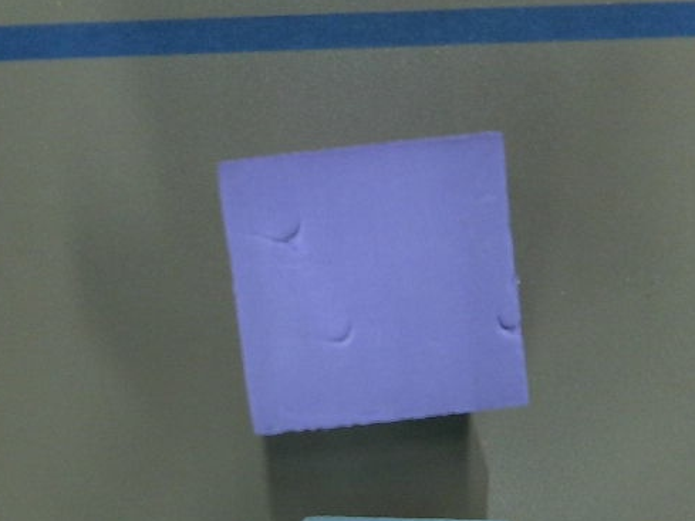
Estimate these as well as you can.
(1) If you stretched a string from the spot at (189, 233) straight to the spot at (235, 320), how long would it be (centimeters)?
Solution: About 3.0 centimeters
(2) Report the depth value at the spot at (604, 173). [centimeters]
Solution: About 20.0 centimeters
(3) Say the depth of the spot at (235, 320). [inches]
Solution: About 7.9 inches
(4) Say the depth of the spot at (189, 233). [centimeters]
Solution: About 19.9 centimeters
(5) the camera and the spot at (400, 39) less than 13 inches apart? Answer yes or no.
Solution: Yes
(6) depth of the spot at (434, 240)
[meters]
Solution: About 0.140 meters
